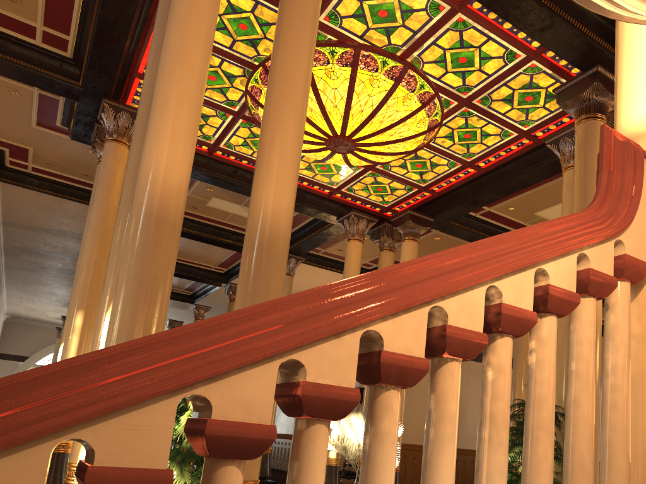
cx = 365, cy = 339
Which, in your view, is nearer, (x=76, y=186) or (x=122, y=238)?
(x=122, y=238)

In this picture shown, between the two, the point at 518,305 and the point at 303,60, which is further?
the point at 303,60

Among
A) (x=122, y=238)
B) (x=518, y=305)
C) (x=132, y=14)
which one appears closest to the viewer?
(x=518, y=305)

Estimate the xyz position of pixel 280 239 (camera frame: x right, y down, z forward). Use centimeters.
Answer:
(-66, -76, 418)

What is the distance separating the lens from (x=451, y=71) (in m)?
7.29

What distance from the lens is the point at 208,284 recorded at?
1898 centimetres

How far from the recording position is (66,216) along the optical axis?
14.1 meters

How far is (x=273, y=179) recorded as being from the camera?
4210 millimetres

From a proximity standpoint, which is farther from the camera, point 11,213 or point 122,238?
point 11,213

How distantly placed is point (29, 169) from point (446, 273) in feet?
42.5

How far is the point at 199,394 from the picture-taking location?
71 cm

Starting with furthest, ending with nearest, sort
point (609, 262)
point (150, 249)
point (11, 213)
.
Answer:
point (11, 213) > point (150, 249) > point (609, 262)

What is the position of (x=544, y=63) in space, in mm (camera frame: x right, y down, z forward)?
(2205, -3491, 6924)

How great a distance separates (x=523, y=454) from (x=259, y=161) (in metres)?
3.75

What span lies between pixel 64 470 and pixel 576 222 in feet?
26.0

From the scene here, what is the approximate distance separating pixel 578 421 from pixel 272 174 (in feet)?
11.7

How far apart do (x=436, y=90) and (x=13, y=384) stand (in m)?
7.87

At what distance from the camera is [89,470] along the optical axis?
2.08 feet

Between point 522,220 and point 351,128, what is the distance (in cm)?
532

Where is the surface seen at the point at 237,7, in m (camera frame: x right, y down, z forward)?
(-1.58, -3.94, 6.51)

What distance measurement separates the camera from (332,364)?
0.83 metres

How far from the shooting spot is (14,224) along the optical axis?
1511cm

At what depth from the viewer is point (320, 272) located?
670 inches
